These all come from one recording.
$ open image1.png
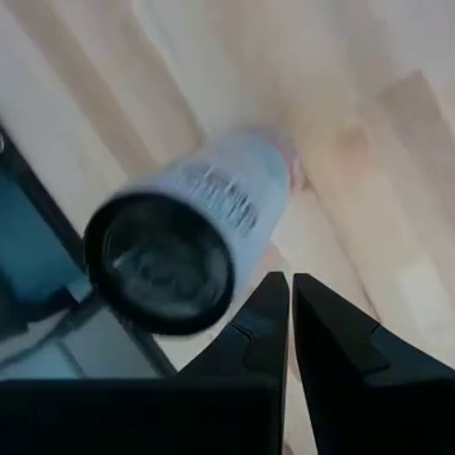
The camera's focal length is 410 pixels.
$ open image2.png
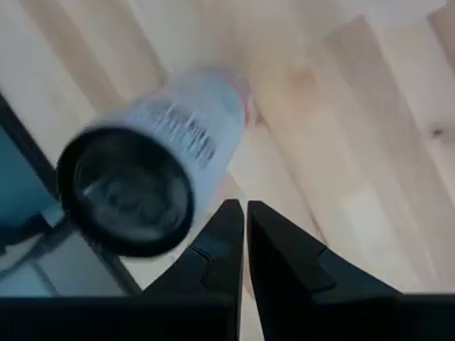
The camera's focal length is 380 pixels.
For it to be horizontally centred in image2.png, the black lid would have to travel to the right.
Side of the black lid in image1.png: left.
